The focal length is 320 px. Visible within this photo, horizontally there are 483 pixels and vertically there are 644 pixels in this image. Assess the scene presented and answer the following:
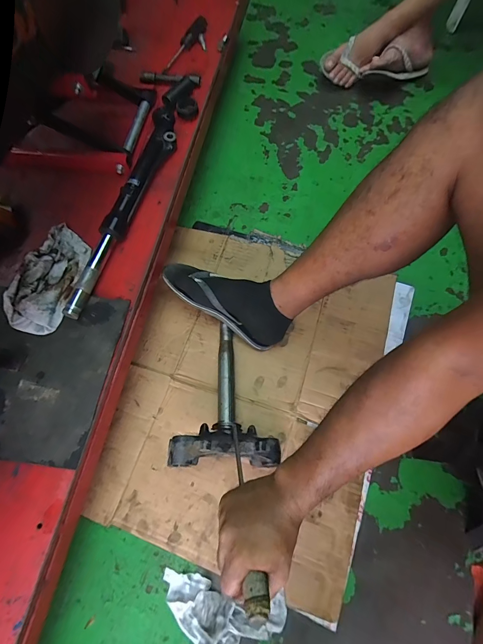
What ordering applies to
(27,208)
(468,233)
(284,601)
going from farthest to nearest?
(27,208), (284,601), (468,233)

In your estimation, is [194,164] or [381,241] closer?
[381,241]

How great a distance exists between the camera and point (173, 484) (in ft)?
1.804

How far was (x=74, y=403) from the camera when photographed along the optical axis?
480 millimetres

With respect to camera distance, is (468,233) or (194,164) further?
(194,164)

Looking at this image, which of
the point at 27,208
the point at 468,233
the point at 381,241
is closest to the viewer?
the point at 468,233

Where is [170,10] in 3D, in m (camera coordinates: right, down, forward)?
(-0.193, -0.853, 0.871)

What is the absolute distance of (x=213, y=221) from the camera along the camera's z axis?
2.550ft

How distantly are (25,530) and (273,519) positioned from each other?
33.2 centimetres

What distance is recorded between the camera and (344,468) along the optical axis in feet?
1.099

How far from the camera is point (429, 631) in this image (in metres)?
0.478

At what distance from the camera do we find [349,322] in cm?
65.3

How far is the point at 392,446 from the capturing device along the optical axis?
1.059 ft

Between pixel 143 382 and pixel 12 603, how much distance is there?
0.334 metres

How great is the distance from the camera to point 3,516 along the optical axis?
1.394 ft

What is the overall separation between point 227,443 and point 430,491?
360 mm

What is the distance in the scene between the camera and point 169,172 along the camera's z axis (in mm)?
647

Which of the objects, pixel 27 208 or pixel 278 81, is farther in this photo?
pixel 278 81

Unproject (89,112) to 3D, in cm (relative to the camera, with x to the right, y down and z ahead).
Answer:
(-30.3, -42.0, 63.5)

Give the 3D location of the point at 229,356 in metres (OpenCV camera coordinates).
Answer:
(-0.022, 0.066, 0.602)

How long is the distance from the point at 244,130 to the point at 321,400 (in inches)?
29.59

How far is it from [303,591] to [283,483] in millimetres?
266

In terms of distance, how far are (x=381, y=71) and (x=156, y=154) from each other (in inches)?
26.66
